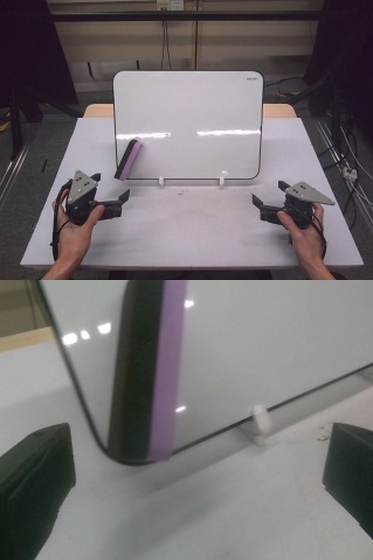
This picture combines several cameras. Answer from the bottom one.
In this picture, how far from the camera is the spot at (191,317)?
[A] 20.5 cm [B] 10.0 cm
A
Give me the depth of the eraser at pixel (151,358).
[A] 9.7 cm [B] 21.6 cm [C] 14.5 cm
C
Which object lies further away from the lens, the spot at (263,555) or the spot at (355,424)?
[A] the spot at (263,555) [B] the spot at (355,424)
B
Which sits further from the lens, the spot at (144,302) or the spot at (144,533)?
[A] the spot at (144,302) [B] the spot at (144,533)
B
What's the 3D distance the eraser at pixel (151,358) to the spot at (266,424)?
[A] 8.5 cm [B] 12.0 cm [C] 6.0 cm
B
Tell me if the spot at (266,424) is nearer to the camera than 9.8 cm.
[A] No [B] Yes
A
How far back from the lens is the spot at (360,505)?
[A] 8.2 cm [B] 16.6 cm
A
